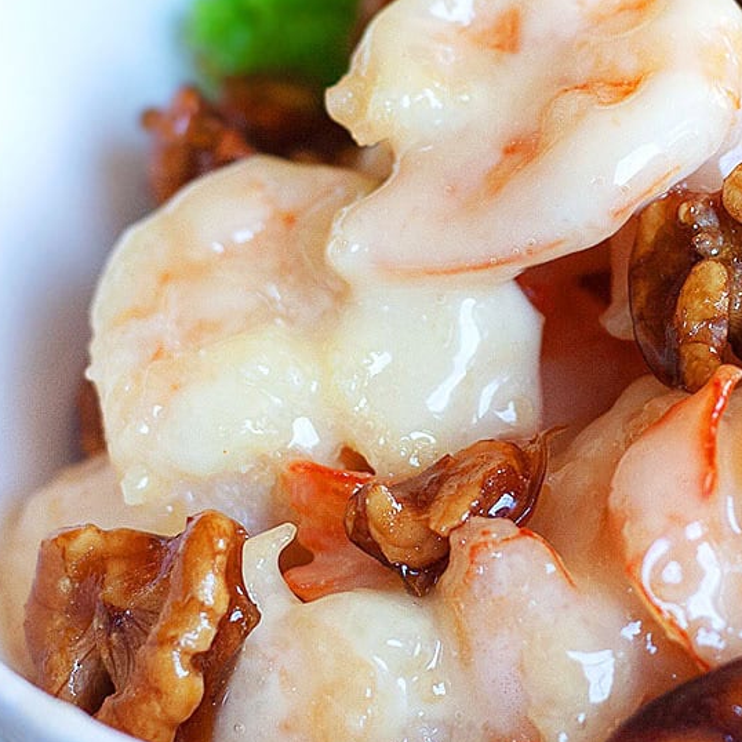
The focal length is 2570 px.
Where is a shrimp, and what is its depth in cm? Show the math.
Location: (439, 677)
Endpoints: (228, 694), (684, 661)
Span in pixels = sqrt((684 - 228)^2 + (694 - 661)^2) = 457 px
True span ≈ 4.1 cm
Distance from the camera = focal length * true span / span in pixels = 2570 * 4.1 / 457 = 23.1 cm
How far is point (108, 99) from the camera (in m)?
0.318
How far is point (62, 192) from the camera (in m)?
0.307
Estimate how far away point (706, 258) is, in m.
0.249
